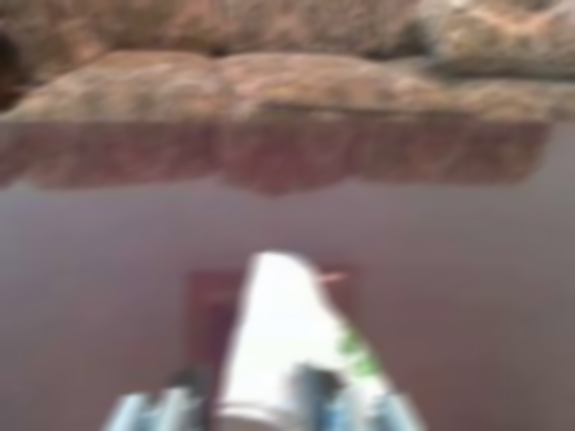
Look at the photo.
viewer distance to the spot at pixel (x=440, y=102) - 119.2cm.
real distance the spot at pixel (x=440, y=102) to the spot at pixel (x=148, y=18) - 89.8cm.
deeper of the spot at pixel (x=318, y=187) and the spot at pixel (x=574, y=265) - The spot at pixel (x=318, y=187).
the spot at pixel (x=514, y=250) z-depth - 44.8cm.
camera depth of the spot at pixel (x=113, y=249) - 38.9cm.
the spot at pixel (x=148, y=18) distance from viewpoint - 151.1cm.
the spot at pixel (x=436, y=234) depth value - 46.3cm.
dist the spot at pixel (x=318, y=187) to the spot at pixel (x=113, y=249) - 23.2cm.
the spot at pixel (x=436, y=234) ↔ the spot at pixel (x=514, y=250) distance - 6.3cm.
